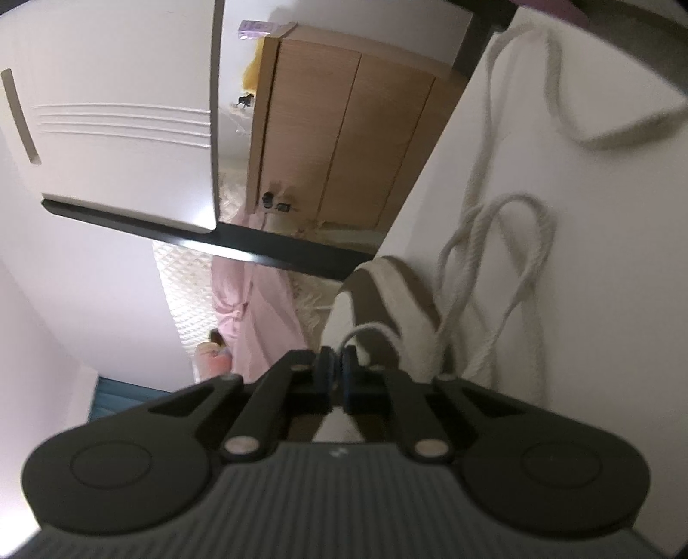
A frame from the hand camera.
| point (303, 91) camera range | 0.518 m |
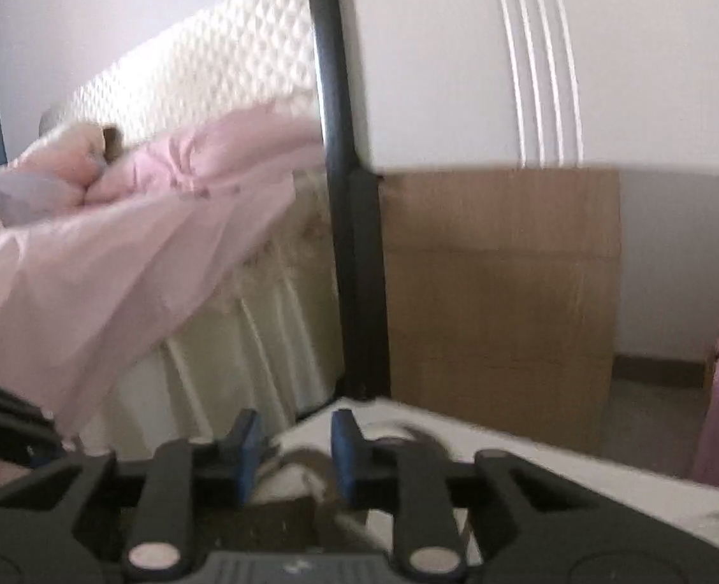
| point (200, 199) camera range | 0.671 m |
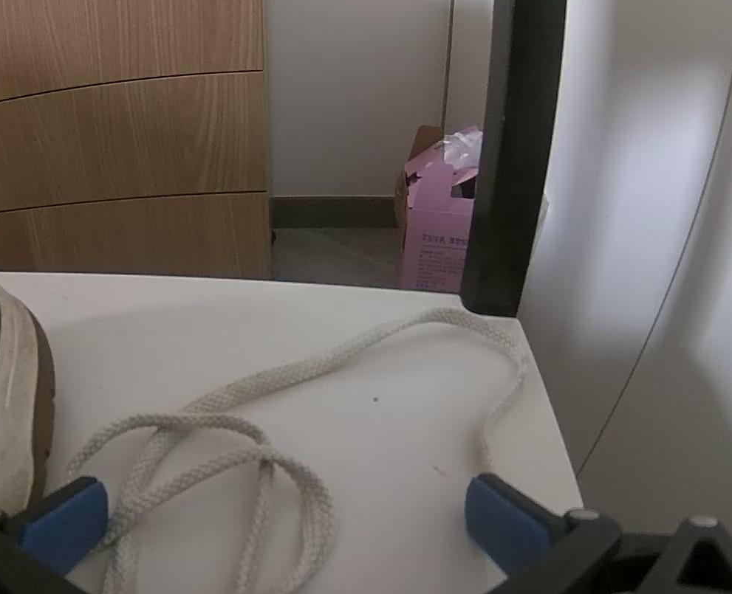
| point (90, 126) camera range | 0.542 m |
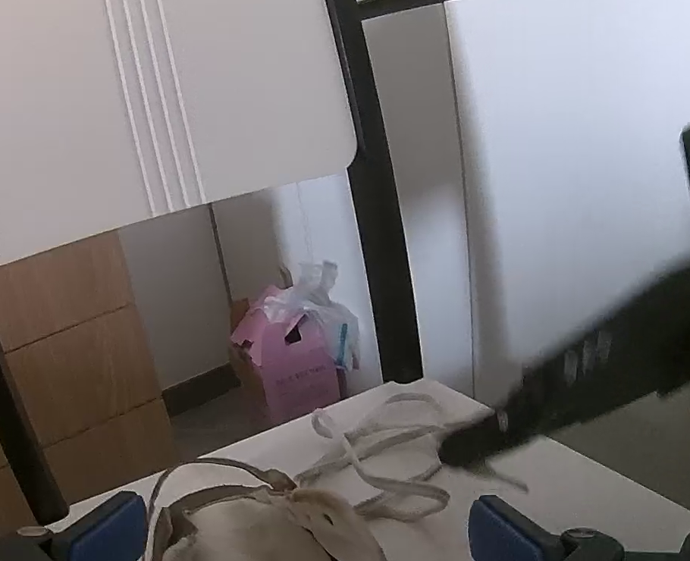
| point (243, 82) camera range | 0.397 m |
